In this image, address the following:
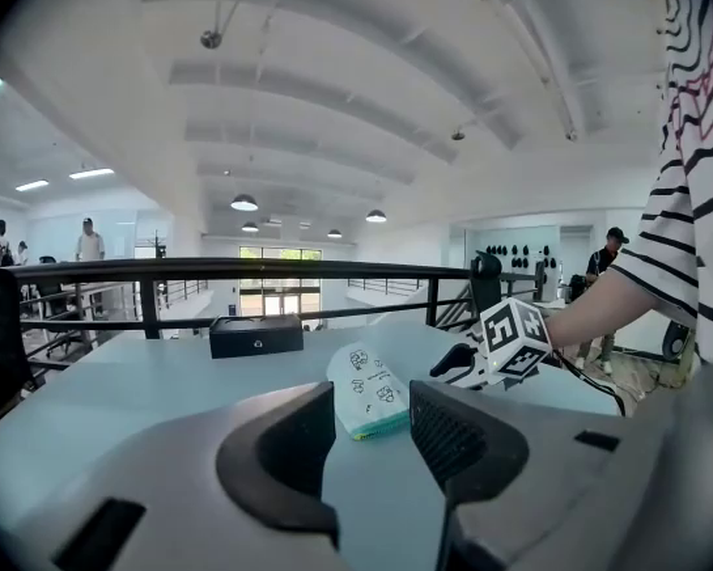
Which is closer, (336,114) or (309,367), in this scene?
(309,367)

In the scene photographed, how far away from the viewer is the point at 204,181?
4.147m

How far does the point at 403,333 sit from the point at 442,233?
457.7 cm

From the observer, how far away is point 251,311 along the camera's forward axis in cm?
612.2

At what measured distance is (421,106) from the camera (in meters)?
2.560

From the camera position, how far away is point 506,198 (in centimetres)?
313.2

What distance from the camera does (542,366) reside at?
39.4 centimetres

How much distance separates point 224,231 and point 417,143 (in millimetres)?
5840

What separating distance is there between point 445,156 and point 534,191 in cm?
211.4

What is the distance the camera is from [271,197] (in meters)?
5.306

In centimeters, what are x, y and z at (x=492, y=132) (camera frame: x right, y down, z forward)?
(235.2, -274.5, 252.8)

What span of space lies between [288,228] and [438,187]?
4.630m

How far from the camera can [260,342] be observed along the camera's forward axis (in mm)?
495

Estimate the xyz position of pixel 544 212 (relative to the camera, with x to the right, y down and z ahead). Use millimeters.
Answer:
(3380, -1348, 2576)

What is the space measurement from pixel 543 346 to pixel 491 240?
6.017 metres

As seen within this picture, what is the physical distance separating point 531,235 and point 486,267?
4.640m

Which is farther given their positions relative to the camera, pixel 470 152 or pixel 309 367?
pixel 470 152

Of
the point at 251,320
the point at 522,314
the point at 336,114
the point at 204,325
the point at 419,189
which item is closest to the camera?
the point at 522,314

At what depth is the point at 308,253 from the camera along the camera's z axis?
6.645 metres

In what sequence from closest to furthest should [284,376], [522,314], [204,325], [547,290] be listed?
[522,314], [284,376], [204,325], [547,290]

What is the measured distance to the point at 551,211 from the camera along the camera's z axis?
2465mm

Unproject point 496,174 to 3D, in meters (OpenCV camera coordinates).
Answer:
(2.879, -2.347, 3.245)

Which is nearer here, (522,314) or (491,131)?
(522,314)
